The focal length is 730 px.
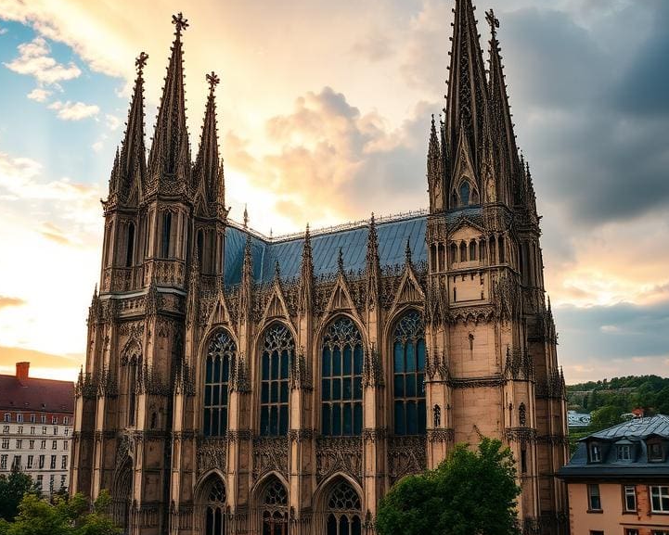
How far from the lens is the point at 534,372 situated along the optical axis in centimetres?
5176

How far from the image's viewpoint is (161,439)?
58.7 meters

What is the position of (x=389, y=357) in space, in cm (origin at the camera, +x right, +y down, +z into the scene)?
(377, 620, 5023)

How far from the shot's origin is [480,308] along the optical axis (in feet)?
154

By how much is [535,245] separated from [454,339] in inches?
533

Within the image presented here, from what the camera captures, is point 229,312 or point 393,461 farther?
point 229,312

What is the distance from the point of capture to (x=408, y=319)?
50183mm

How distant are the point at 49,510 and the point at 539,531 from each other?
93.4 ft

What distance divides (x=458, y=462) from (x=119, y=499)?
34649 mm

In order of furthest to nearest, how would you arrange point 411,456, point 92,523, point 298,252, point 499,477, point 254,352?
point 298,252 > point 254,352 > point 411,456 > point 499,477 > point 92,523

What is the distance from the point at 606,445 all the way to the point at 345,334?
1888 centimetres

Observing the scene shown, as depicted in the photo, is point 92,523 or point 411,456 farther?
point 411,456

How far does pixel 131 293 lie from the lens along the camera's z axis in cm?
6207

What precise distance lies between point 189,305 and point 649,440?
35.7 m

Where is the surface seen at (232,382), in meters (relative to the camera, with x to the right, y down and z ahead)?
(-7.79, 8.77, 55.66)

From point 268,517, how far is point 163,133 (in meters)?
34.1

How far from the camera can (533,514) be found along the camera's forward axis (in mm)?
43148

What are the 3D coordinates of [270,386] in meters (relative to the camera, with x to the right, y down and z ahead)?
(-4.88, 9.04, 55.60)

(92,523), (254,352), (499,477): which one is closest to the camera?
(92,523)

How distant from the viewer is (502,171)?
49699mm

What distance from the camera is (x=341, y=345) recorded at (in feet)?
173

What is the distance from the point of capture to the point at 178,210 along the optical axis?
63.0 meters

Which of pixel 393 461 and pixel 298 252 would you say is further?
pixel 298 252
